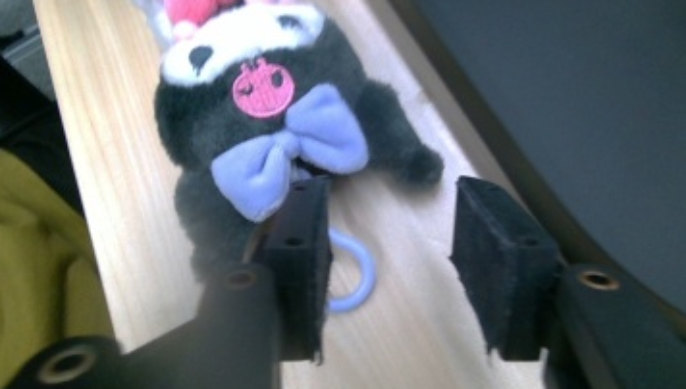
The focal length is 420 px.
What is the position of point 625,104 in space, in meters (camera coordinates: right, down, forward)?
(0.103, -0.033, 0.147)

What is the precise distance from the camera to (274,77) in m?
0.132

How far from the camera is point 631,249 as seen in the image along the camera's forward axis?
135mm

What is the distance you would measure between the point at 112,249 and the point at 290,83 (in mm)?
108

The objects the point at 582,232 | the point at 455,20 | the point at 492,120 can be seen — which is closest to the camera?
the point at 582,232

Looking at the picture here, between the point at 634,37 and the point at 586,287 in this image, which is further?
the point at 634,37

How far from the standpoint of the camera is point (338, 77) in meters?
0.137

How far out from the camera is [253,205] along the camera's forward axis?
0.399 ft

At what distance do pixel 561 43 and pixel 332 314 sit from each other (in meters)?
0.137

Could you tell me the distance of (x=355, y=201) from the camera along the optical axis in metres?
0.163

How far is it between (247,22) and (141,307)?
0.380 ft

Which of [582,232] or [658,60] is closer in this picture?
[582,232]

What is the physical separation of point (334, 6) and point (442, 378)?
0.521 ft

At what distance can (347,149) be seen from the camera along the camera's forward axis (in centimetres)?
13.9

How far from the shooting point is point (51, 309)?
0.220 m

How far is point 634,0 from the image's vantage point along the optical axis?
0.157 metres

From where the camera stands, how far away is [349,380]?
147 mm

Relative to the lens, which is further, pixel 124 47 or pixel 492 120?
pixel 124 47

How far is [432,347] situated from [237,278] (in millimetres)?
95

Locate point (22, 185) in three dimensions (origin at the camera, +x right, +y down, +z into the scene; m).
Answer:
(-0.214, -0.006, 0.284)

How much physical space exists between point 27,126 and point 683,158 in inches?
16.30

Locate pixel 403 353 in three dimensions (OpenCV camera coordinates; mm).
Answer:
(21, 55, 145)

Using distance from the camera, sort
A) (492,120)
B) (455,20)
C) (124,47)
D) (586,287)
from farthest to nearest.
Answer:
1. (124,47)
2. (455,20)
3. (492,120)
4. (586,287)
